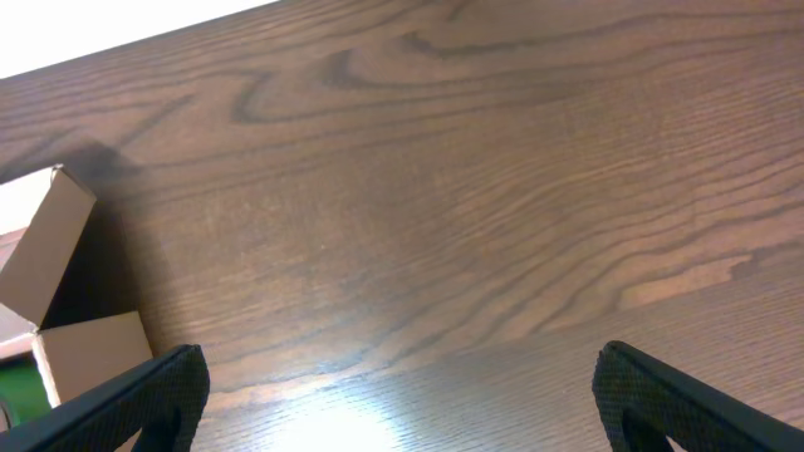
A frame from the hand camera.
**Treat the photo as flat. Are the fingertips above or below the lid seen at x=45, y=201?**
below

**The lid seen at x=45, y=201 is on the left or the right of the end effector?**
left

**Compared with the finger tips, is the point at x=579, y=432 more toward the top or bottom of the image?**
bottom

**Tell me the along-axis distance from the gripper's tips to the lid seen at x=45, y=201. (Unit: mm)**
about 211 millimetres

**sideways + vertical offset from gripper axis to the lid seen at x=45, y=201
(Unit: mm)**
268 millimetres left, 40 millimetres down

